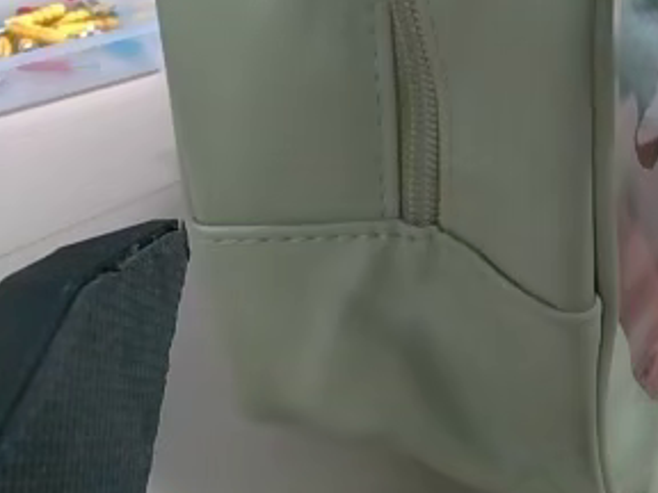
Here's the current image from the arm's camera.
**Question:** depth check: point (343, 67) vs point (512, 457), which is farther
**Answer:** point (512, 457)

**Question:** What is the direct line distance between point (368, 389) and point (343, 67) in centimeters?
**Answer:** around 6.8 centimetres

**Question:** Tell me how far it is between point (311, 35) and point (611, 368). I need it in centimeters.
**Answer:** around 7.7 centimetres

**Question:** Find the depth of point (1, 119). I need it in centimeters.
**Answer:** around 40.1 centimetres

**Question:** Find the depth of point (368, 389). I need it in centimeters.
**Answer:** around 18.1 centimetres

